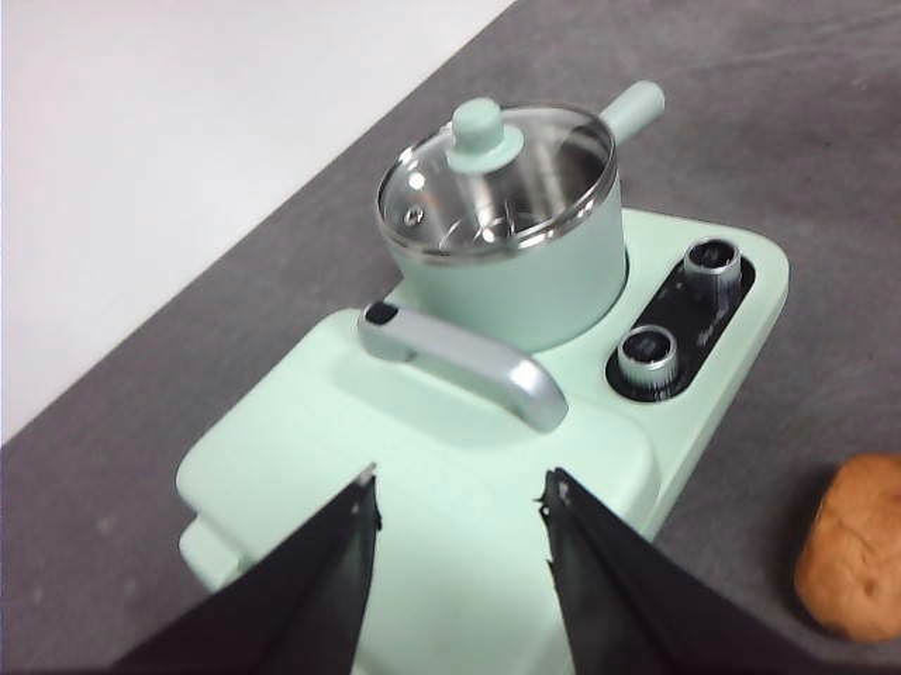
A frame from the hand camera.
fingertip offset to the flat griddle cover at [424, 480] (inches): left: 0.8 / down: 4.6 / forward: 6.8
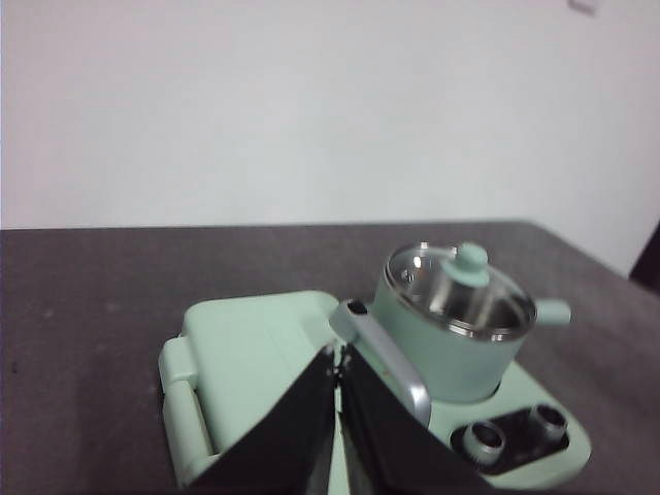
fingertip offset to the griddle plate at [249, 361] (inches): left: 3.0 / down: 6.3 / forward: 9.0
